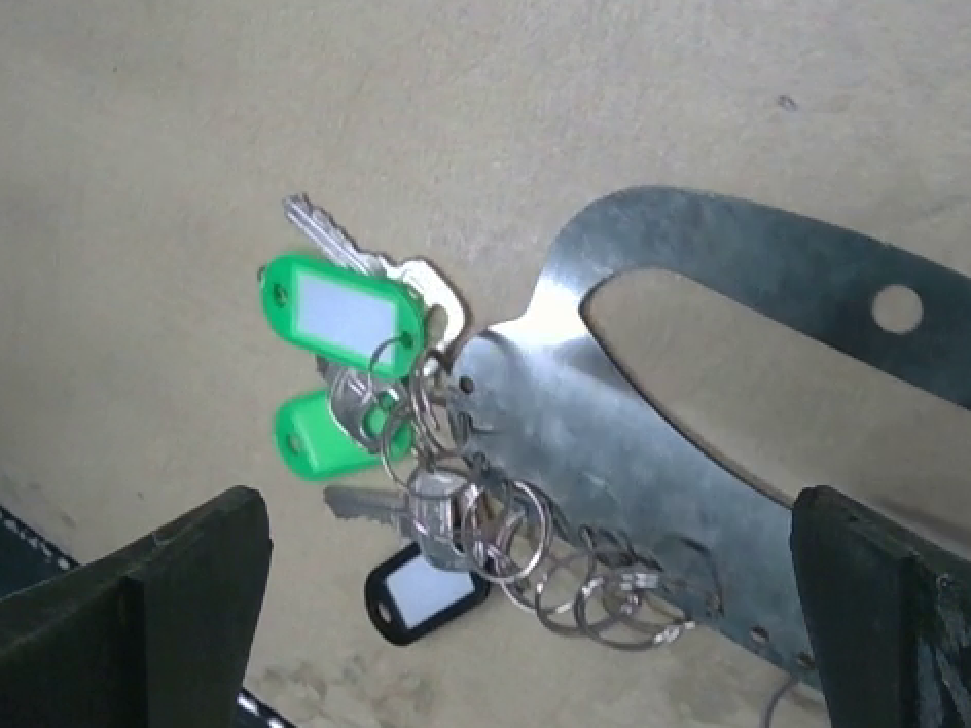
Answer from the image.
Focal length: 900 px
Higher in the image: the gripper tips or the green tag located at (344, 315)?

the green tag located at (344, 315)

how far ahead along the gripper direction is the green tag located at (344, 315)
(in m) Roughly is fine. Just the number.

0.06

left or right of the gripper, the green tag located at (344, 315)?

left

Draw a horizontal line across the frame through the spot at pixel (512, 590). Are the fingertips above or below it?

above

